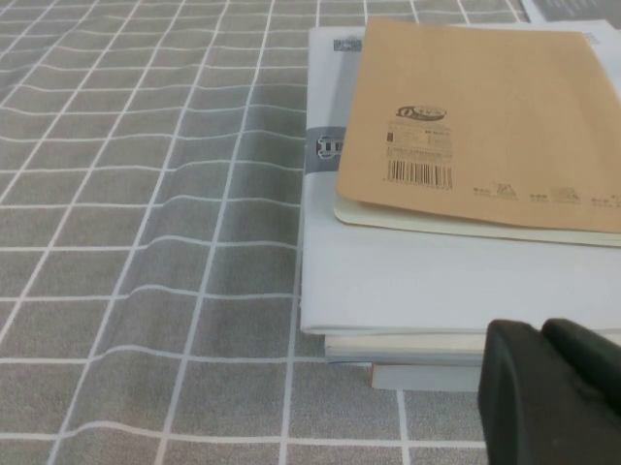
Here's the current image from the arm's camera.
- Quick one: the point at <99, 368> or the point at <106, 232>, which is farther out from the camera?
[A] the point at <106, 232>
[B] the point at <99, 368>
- A
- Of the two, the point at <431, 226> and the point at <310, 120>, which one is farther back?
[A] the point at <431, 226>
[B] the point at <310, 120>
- B
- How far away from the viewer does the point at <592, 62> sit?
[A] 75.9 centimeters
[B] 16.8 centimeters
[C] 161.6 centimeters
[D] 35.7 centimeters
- D
